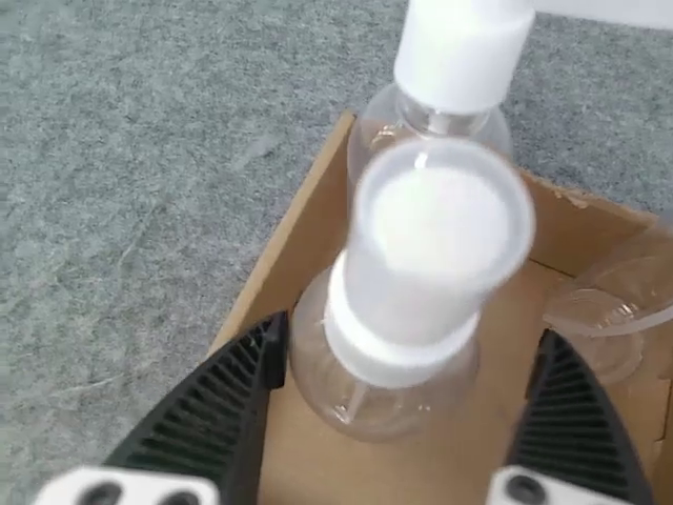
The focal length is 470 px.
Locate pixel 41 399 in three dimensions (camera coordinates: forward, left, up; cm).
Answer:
(23.5, 15.0, -7.2)

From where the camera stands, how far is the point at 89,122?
11.76 inches

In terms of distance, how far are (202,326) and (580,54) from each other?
0.981 feet

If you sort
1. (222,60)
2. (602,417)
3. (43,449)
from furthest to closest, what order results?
1. (222,60)
2. (43,449)
3. (602,417)

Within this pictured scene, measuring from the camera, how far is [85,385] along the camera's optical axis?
23.9 centimetres

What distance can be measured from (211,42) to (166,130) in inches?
2.79

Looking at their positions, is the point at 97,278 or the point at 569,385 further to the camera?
the point at 97,278

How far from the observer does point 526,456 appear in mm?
83

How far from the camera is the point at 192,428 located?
0.091 metres

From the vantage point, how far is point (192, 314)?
10.04 inches

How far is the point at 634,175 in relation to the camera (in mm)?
290

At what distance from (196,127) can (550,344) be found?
0.256m

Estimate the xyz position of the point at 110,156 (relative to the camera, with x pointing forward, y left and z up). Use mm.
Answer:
(293, 144, 60)

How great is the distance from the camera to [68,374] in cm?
24.1

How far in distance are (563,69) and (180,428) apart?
32.8cm

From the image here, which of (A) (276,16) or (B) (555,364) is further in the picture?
(A) (276,16)

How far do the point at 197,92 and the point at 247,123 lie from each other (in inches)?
1.60

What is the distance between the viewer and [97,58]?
0.314 meters

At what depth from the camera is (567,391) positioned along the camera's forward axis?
0.325 ft

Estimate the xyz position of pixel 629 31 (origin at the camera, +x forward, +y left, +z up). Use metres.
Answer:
(0.316, -0.189, 0.149)

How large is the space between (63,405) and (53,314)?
0.050 m

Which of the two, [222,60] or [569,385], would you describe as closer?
[569,385]

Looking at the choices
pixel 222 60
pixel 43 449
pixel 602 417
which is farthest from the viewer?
pixel 222 60
